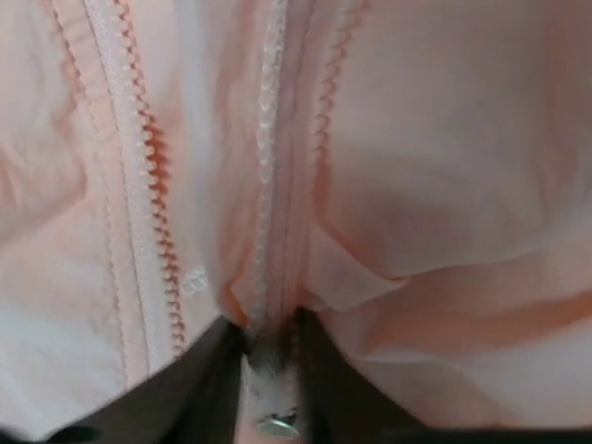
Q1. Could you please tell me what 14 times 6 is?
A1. 84.

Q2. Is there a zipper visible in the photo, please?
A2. Yes, there is.

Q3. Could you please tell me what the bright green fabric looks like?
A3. The fabric is pale pink, not green.

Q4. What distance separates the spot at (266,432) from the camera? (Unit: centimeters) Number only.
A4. 15.9

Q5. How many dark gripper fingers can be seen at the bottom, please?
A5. Two.

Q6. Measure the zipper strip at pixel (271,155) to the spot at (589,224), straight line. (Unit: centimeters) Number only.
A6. 6.4

